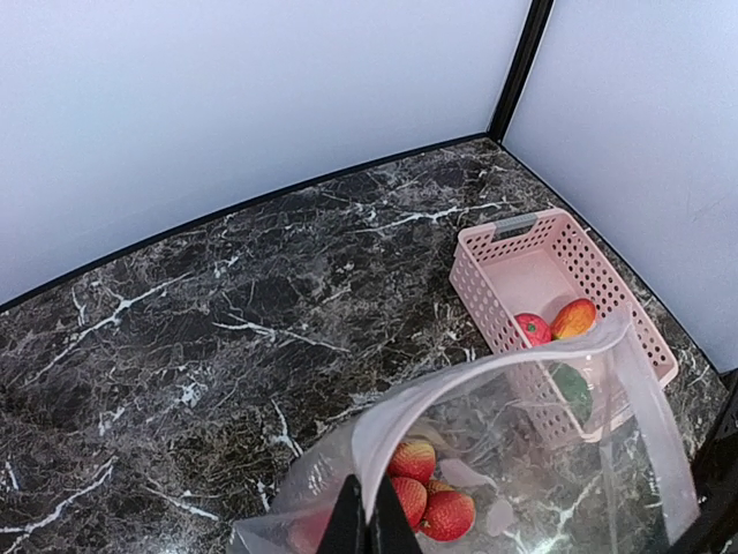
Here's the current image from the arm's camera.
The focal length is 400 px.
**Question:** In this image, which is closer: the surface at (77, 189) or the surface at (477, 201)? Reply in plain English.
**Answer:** I'd say the surface at (77, 189).

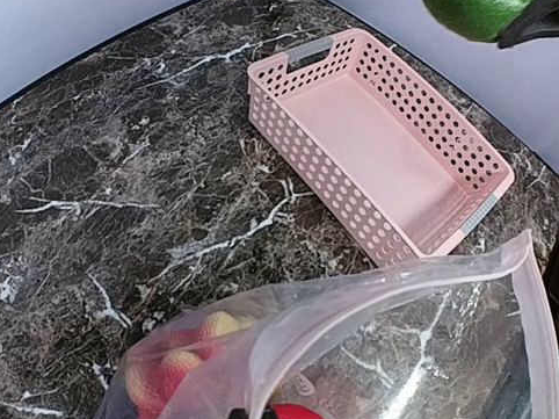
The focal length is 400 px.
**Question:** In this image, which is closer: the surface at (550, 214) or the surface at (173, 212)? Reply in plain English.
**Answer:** I'd say the surface at (173, 212).

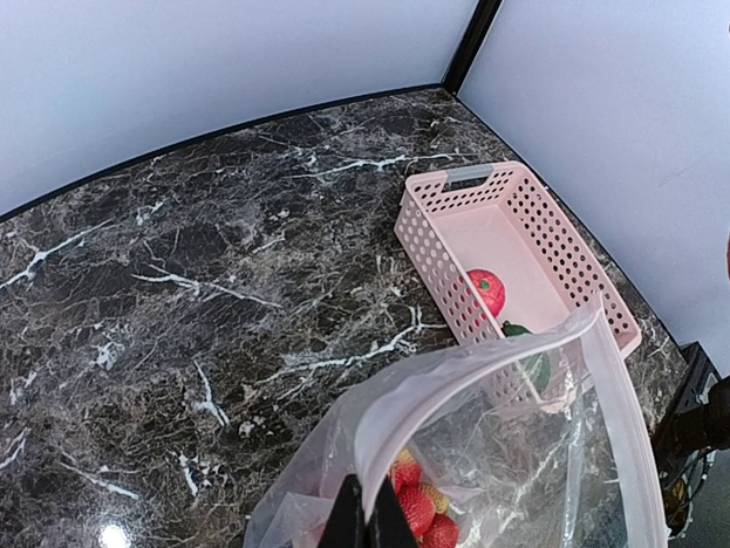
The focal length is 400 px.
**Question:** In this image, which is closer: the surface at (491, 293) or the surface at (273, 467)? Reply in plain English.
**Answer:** I'd say the surface at (273, 467).

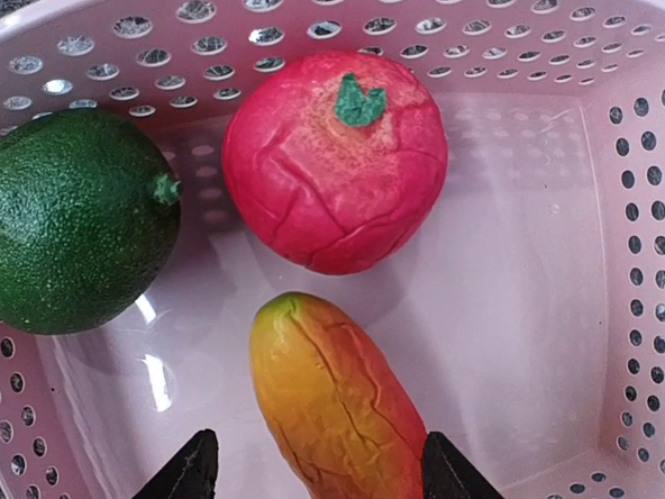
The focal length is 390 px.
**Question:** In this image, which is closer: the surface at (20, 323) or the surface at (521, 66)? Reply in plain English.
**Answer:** I'd say the surface at (20, 323).

